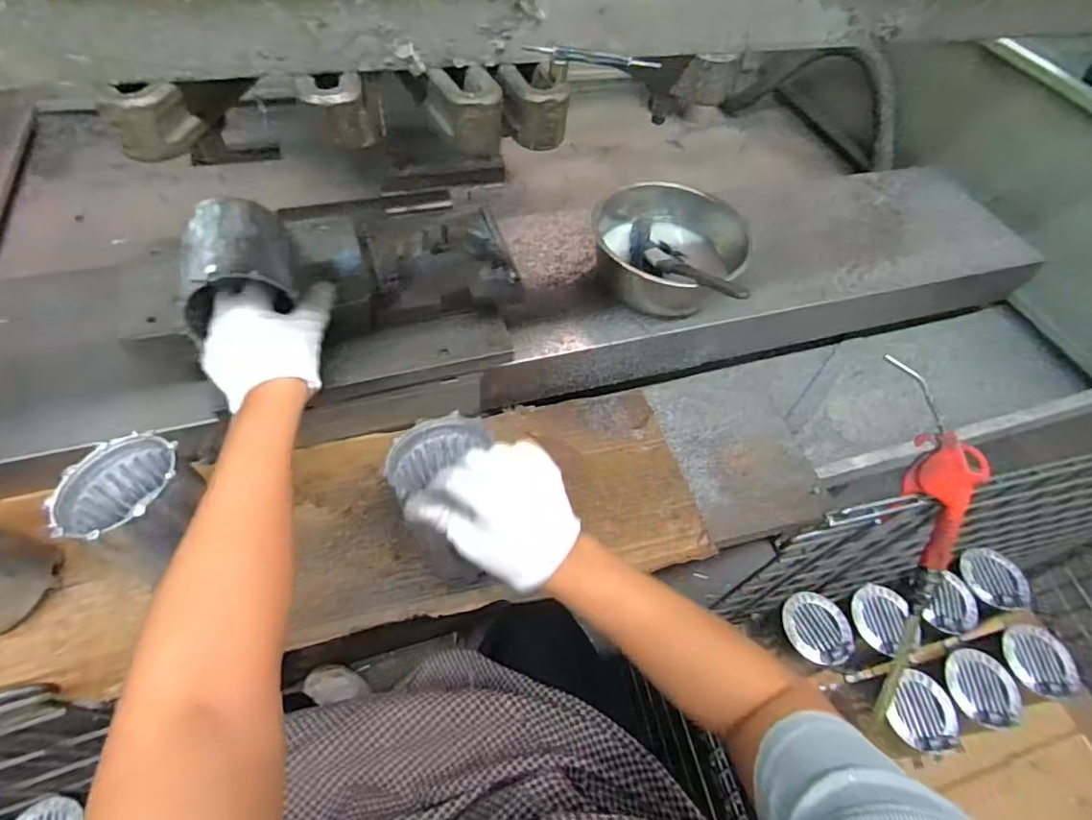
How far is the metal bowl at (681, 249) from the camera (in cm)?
69.6
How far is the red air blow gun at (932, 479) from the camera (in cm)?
54.2
